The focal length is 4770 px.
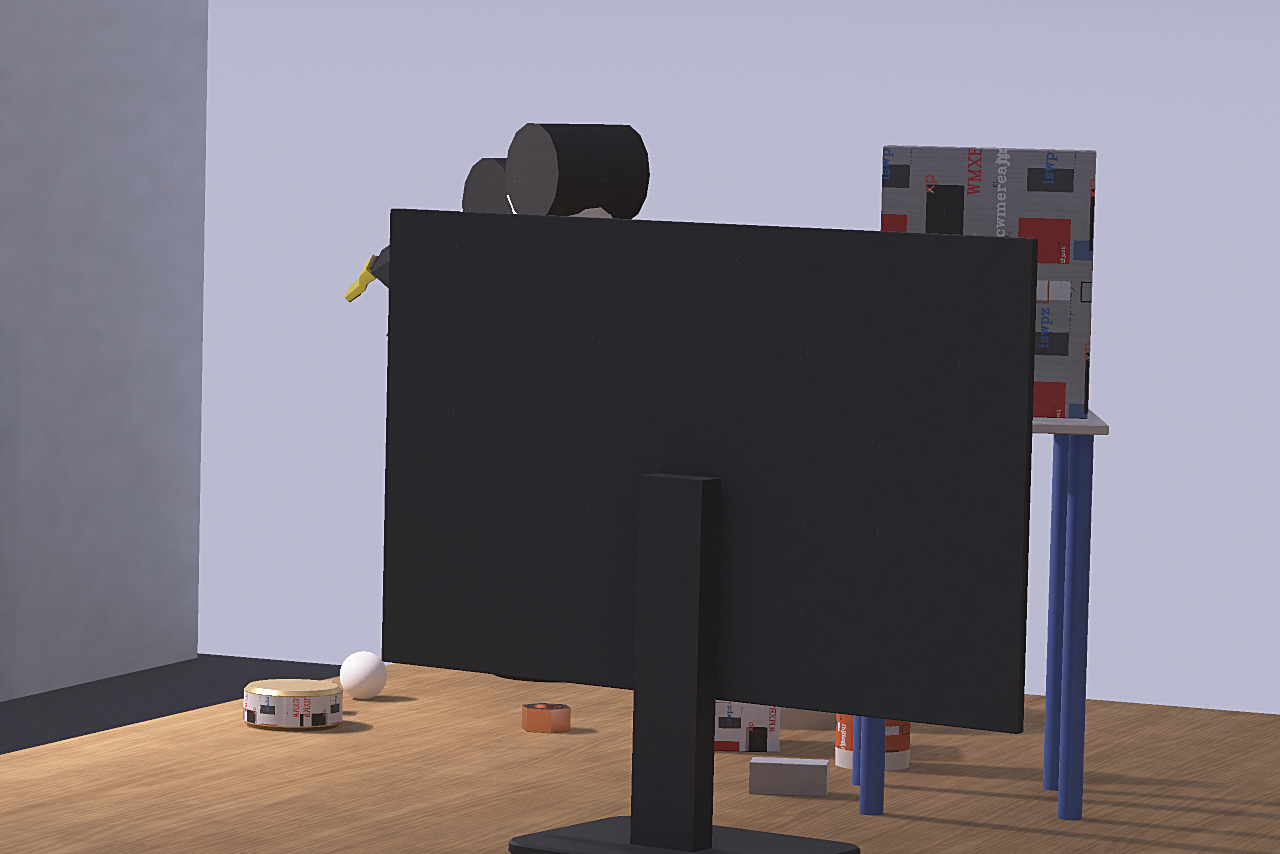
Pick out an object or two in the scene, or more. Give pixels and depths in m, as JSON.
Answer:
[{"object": "nut", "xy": [546, 718], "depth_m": 4.105}, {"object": "ball", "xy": [363, 675], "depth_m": 4.270}]

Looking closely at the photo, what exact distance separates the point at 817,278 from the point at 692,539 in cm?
21.0

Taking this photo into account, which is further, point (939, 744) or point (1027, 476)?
point (939, 744)

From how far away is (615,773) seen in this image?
388.5 cm

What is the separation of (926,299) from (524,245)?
348mm

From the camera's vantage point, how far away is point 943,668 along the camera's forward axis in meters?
3.352

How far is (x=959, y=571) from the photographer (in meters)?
3.341

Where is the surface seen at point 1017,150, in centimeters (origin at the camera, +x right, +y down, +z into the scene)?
(29.4, -21.5, 371.1)

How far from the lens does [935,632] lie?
3354 mm

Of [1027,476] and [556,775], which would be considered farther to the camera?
[556,775]

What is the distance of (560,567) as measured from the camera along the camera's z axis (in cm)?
353.4

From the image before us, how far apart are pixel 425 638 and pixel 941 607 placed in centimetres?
45.5

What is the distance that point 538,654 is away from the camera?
3.550 metres

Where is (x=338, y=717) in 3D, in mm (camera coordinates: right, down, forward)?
(-259, 250, 4103)

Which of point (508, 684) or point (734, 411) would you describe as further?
point (508, 684)

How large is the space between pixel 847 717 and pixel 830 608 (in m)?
0.550

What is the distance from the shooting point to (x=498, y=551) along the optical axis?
356.6 centimetres

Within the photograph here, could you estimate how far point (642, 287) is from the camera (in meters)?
3.480
